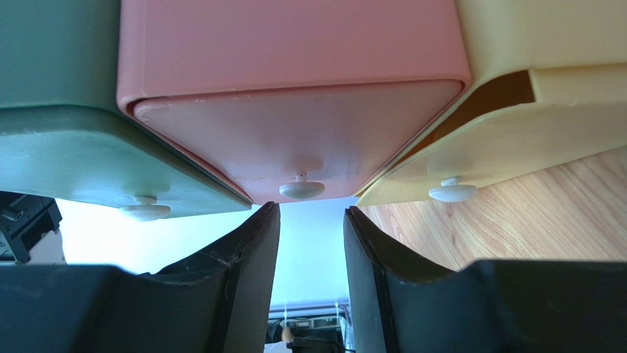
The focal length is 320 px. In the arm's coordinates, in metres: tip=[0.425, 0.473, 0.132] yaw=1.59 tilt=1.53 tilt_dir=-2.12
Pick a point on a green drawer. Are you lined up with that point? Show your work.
Green drawer: at (88, 147)
Where the gripper would land if lowered vertically: (307, 211)
Offset right in the image ≈ 0.068 m (as if seen from straight overhead; perspective puts the point's pixel left of the landing spot)
Offset up in the image ≈ 0.047 m
Image right, in the arm's axes = (cos(yaw), sin(yaw)) = (cos(1.59), sin(1.59)) = (-0.019, 1.000)
Image up, in the arm's axes = (-sin(yaw), cos(yaw)) = (-1.000, -0.019)
Move = offset right × image right + offset up × image up = 0.068 × (-0.019, 1.000) + 0.047 × (-1.000, -0.019) = (-0.048, 0.067) m
Target = tip + move = (0.425, 0.473) + (-0.048, 0.067) = (0.377, 0.540) m
Distance to move = √((-0.048)² + 0.067²) = 0.082 m
Lined up (within 0.02 m)? 0.082 ≥ 0.02, so no
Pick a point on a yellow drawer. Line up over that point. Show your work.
Yellow drawer: at (515, 140)
Where the gripper would land if lowered vertically: (307, 211)
Offset right in the image ≈ 0.055 m
Offset up in the image ≈ 0.044 m
Image right, in the arm's axes = (cos(yaw), sin(yaw)) = (cos(1.59), sin(1.59)) = (-0.019, 1.000)
Image up, in the arm's axes = (-sin(yaw), cos(yaw)) = (-1.000, -0.019)
Move = offset right × image right + offset up × image up = 0.055 × (-0.019, 1.000) + 0.044 × (-1.000, -0.019) = (-0.045, 0.054) m
Target = tip + move = (0.425, 0.473) + (-0.045, 0.054) = (0.380, 0.527) m
Distance to move = √((-0.045)² + 0.054²) = 0.070 m
Already lined up (within 0.02 m)? 0.070 ≥ 0.02, so no
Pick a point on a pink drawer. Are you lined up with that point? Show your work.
Pink drawer: at (294, 140)
Where the gripper would land if lowered vertically: (307, 211)
Offset right in the image ≈ 0.052 m (as if seen from straight overhead; perspective puts the point's pixel left of the landing spot)
Offset up in the image ≈ 0.044 m
Image right, in the arm's axes = (cos(yaw), sin(yaw)) = (cos(1.59), sin(1.59)) = (-0.019, 1.000)
Image up, in the arm's axes = (-sin(yaw), cos(yaw)) = (-1.000, -0.019)
Move = offset right × image right + offset up × image up = 0.052 × (-0.019, 1.000) + 0.044 × (-1.000, -0.019) = (-0.045, 0.051) m
Target = tip + move = (0.425, 0.473) + (-0.045, 0.051) = (0.380, 0.524) m
Distance to move = √((-0.045)² + 0.051²) = 0.068 m
Lined up (within 0.02 m)? 0.068 ≥ 0.02, so no
